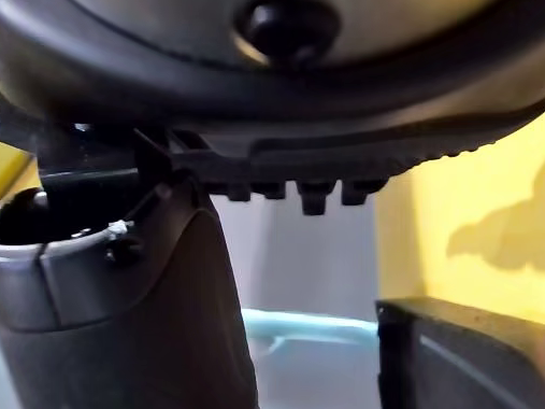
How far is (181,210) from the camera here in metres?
0.07

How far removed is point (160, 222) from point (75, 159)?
2.0 centimetres

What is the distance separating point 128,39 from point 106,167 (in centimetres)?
2.4

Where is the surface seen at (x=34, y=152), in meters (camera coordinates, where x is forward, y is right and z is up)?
(0.062, -0.046, 0.010)

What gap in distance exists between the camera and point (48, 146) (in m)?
0.06

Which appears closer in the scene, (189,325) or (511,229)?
(189,325)

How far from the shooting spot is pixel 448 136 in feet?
0.21

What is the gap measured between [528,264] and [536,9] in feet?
0.44

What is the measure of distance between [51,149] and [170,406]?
0.06 metres

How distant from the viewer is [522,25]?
0.05 m

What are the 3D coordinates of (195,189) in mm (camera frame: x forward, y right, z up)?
(73, -17, 3)

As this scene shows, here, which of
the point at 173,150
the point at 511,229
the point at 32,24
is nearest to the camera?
the point at 32,24

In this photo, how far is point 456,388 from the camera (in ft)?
0.21

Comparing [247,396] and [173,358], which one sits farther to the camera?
[247,396]

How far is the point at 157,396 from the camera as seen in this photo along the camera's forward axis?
0.06 meters

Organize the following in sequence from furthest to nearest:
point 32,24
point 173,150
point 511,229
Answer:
1. point 511,229
2. point 173,150
3. point 32,24

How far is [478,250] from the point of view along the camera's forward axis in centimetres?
18.1

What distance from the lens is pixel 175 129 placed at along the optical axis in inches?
2.52

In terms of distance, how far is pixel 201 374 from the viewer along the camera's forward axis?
0.218ft

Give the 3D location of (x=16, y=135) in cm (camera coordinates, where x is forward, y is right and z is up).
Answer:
(6.3, -5.0, 1.4)

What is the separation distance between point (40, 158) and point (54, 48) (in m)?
0.02
